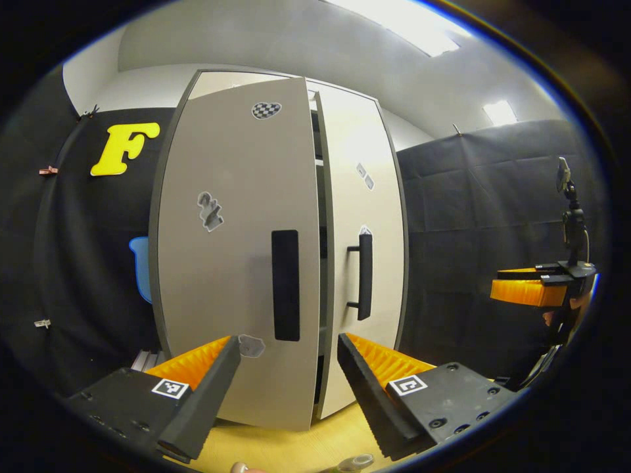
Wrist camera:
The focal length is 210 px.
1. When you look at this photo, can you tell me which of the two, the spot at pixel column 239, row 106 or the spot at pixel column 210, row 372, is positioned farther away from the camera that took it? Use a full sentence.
Comparing how far the spot at pixel column 239, row 106 and the spot at pixel column 210, row 372 are from the camera, the farther is the spot at pixel column 239, row 106.
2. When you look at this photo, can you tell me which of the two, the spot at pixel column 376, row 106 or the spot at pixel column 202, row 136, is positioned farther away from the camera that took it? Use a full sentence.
Comparing how far the spot at pixel column 376, row 106 and the spot at pixel column 202, row 136 are from the camera, the farther is the spot at pixel column 376, row 106.
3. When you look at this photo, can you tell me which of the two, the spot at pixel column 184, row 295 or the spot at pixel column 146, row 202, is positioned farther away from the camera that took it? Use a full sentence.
Comparing how far the spot at pixel column 184, row 295 and the spot at pixel column 146, row 202 are from the camera, the farther is the spot at pixel column 146, row 202.
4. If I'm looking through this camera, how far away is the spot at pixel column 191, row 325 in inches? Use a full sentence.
From where the picture was taken, the spot at pixel column 191, row 325 is about 10.7 inches away.
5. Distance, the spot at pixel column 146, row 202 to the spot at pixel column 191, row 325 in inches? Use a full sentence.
The distance of the spot at pixel column 146, row 202 from the spot at pixel column 191, row 325 is about 25.4 inches.
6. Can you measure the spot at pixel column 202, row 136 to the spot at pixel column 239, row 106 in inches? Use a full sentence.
From the spot at pixel column 202, row 136 to the spot at pixel column 239, row 106 it is 3.8 inches.
